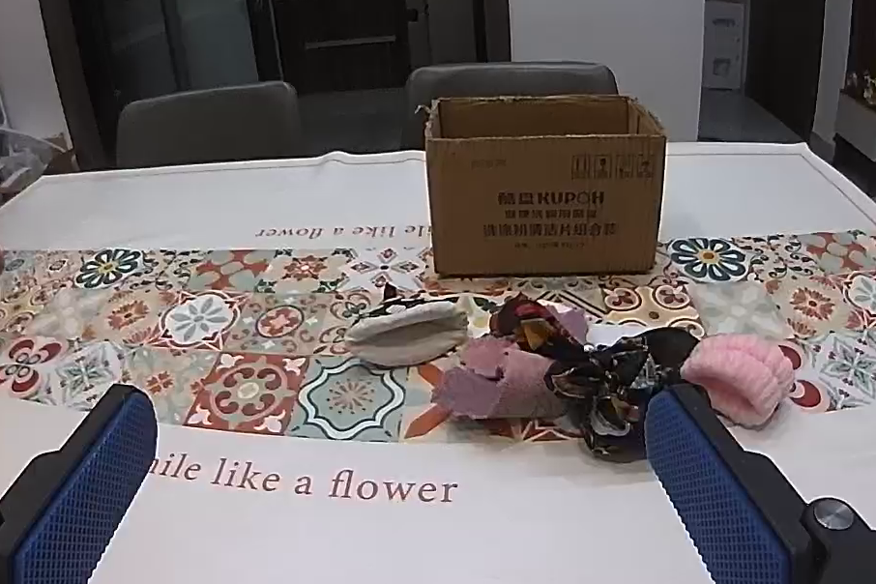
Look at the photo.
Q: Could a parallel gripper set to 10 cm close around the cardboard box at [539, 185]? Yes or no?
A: No
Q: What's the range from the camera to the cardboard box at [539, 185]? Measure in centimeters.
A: Estimated at 56.0 cm.
